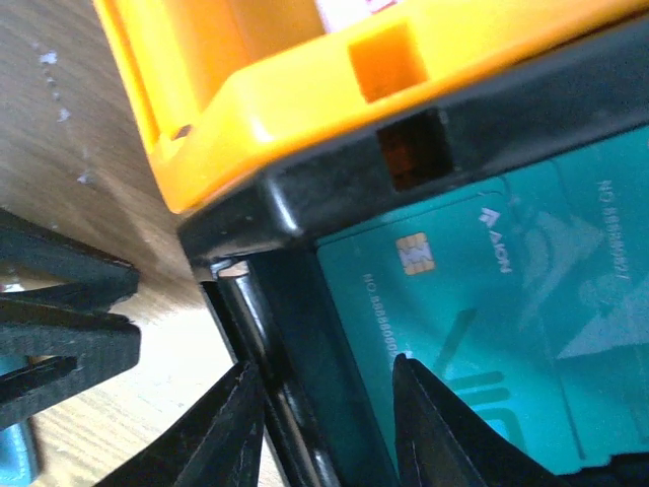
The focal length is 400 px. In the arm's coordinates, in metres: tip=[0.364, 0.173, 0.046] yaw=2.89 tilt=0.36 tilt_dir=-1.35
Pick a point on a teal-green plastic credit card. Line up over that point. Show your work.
Teal-green plastic credit card: at (487, 335)
Spot straight below the gripper: (337, 355)
Offset right in the image: about 0.042 m
Offset up in the image: about 0.004 m
Image right, in the arm's axes = (cos(yaw), sin(yaw)) = (cos(2.89), sin(2.89)) = (-0.969, 0.249)
Image up, in the arm's axes = (-sin(yaw), cos(yaw)) = (-0.249, -0.969)
Move = offset right * image right + offset up * image up = 0.042 * (-0.969, 0.249) + 0.004 * (-0.249, -0.969) = (-0.042, 0.007) m
Target = tip + move = (0.364, 0.173) + (-0.042, 0.007) = (0.322, 0.180) m
Length of the move = sqrt((-0.042)^2 + 0.007^2) = 0.043 m
Already lined up (within 0.02 m)? 0.043 >= 0.02, so no
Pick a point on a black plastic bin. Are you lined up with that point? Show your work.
Black plastic bin: at (304, 203)
Spot straight below the gripper: (337, 355)
Offset right in the image: about 0.005 m, ignoring height (the point only appears left of the landing spot because of the viewpoint)
Offset up in the image: about 0.044 m
Image right, in the arm's axes = (cos(yaw), sin(yaw)) = (cos(2.89), sin(2.89)) = (-0.969, 0.249)
Image up, in the arm's axes = (-sin(yaw), cos(yaw)) = (-0.249, -0.969)
Move = offset right * image right + offset up * image up = 0.005 * (-0.969, 0.249) + 0.044 * (-0.249, -0.969) = (-0.016, -0.041) m
Target = tip + move = (0.364, 0.173) + (-0.016, -0.041) = (0.348, 0.132) m
Length of the move = sqrt((-0.016)^2 + (-0.041)^2) = 0.044 m
Lined up (within 0.02 m)? 0.044 >= 0.02, so no
